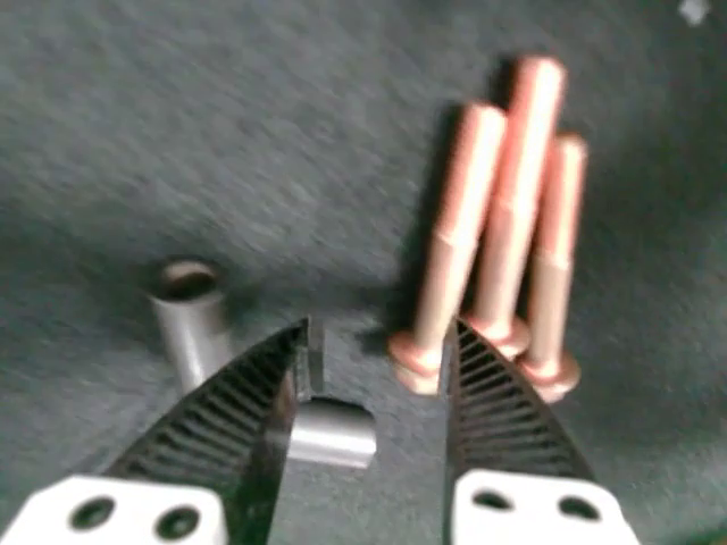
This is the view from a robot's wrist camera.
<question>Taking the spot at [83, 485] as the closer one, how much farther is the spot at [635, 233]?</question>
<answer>5.7 cm</answer>
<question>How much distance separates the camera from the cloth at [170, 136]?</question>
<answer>10.6 cm</answer>
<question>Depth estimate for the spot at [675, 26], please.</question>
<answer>9.9 cm</answer>
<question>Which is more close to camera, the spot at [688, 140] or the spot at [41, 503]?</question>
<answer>the spot at [41, 503]</answer>
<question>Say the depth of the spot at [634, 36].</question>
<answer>9.9 cm</answer>
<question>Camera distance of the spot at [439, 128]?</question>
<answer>11.0 cm</answer>
